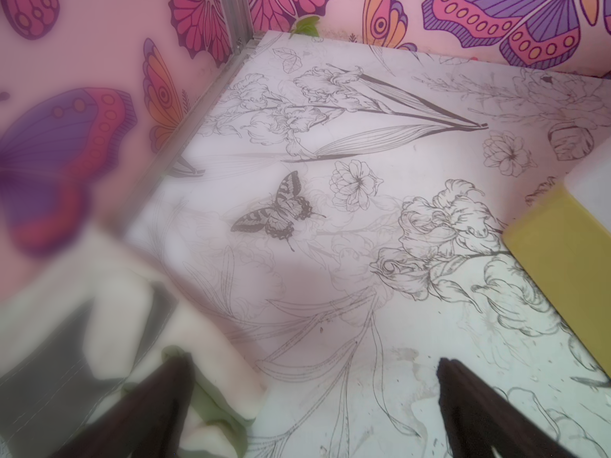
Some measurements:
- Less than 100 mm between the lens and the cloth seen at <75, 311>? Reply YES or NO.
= NO
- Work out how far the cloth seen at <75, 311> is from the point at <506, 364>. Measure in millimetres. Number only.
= 341
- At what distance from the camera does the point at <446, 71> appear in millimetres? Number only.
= 350
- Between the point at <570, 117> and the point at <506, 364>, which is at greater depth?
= point at <570, 117>
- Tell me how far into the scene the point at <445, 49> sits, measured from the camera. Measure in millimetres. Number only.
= 384
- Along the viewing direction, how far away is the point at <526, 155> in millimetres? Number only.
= 275
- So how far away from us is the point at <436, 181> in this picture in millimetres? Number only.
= 268
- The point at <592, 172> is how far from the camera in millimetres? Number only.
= 152
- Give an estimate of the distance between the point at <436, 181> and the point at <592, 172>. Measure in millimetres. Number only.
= 123
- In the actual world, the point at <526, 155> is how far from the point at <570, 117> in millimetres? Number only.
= 89
